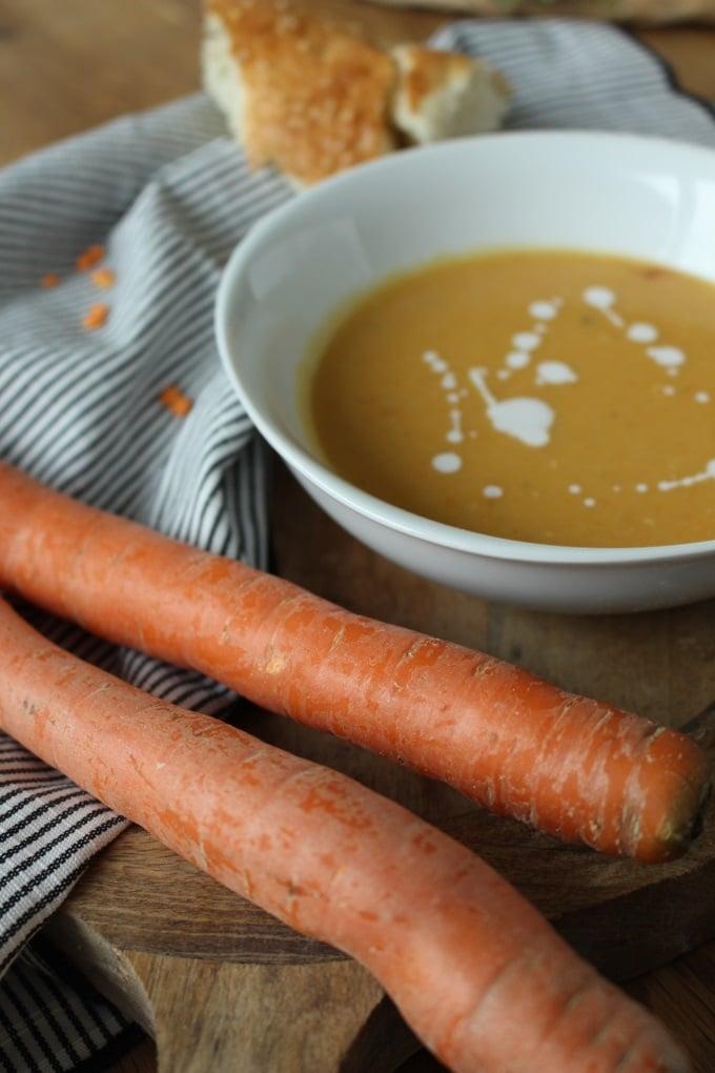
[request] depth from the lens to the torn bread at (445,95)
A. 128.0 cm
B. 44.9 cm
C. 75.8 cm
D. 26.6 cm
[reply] C
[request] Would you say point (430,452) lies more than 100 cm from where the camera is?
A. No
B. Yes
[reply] A
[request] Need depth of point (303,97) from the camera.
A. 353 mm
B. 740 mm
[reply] B
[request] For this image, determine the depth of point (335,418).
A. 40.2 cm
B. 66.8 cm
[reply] B
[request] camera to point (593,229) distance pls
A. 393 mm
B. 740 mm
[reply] B
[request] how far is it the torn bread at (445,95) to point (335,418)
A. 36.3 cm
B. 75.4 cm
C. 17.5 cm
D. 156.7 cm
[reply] C
